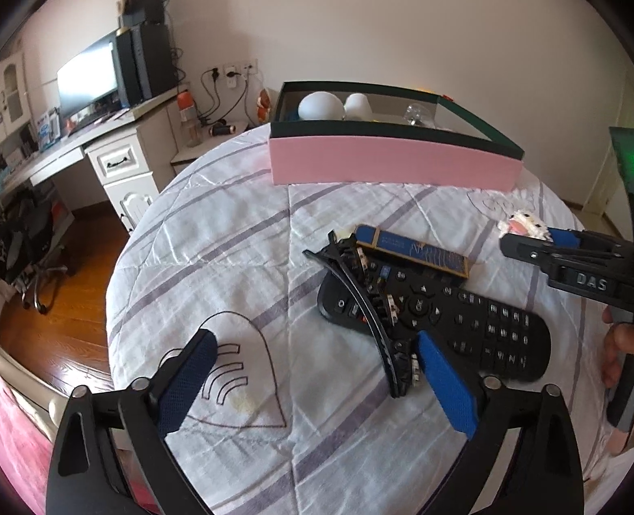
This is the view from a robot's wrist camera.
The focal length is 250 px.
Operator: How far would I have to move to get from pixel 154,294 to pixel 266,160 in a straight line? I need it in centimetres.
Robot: 17.3
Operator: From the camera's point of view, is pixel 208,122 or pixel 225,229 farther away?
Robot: pixel 208,122
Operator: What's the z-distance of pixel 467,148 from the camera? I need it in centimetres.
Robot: 19.2
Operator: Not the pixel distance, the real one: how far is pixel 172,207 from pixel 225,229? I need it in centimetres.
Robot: 6.8
